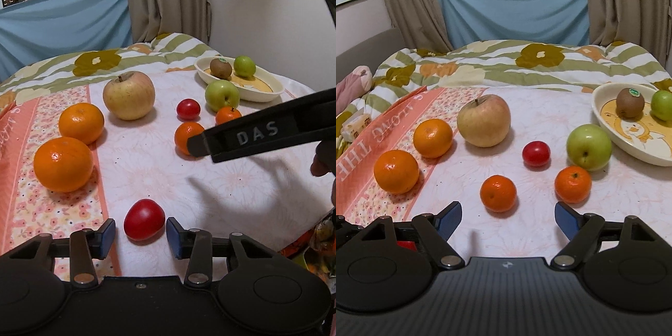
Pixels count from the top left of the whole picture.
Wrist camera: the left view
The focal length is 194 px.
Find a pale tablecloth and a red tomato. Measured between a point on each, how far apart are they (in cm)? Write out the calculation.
Pale tablecloth: pixel (235, 185), depth ≈ 18.8 cm
Red tomato: pixel (144, 219), depth ≈ 14.3 cm
Gap in the image plane ≈ 10.0 cm
Depth gap = 18.8 - 14.3 = 4.5 cm
Distance = sqrt(gap in the image plane^2 + depth gap^2) = sqrt(10.0^2 + 4.5^2) = 11.0 cm
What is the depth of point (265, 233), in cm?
15.1
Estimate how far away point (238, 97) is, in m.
0.244
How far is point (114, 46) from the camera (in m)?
1.289
